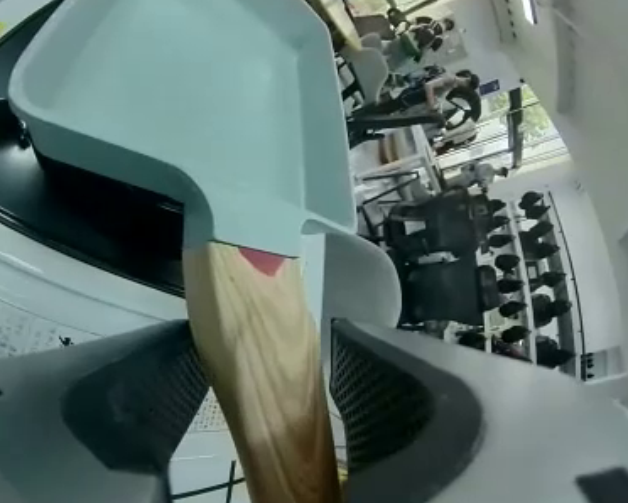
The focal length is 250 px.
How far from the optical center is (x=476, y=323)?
186.1 centimetres

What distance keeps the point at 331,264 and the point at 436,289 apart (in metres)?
1.631

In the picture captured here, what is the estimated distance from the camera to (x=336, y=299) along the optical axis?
28.03 inches

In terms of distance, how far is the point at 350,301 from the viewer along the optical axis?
69.6cm

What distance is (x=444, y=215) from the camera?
185.0 cm

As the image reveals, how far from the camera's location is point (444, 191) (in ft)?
6.206

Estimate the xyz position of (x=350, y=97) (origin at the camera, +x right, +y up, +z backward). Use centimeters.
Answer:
(28.3, 103.9, -155.8)

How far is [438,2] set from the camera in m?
2.831

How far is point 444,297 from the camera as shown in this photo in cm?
198.5

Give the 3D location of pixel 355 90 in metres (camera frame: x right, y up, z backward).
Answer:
(0.290, 0.980, -1.393)

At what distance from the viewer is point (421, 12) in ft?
9.946

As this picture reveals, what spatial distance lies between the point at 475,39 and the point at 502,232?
3551 millimetres

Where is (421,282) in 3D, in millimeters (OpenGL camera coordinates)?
(876, -270, -2110)

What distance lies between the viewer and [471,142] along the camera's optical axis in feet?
18.666
